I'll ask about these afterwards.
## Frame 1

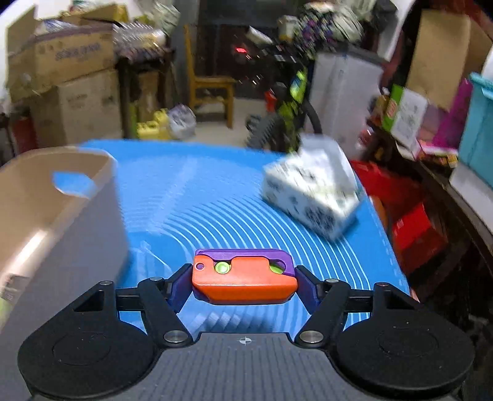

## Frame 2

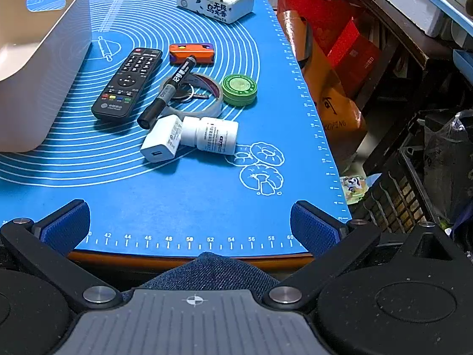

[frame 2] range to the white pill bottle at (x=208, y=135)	339 millimetres
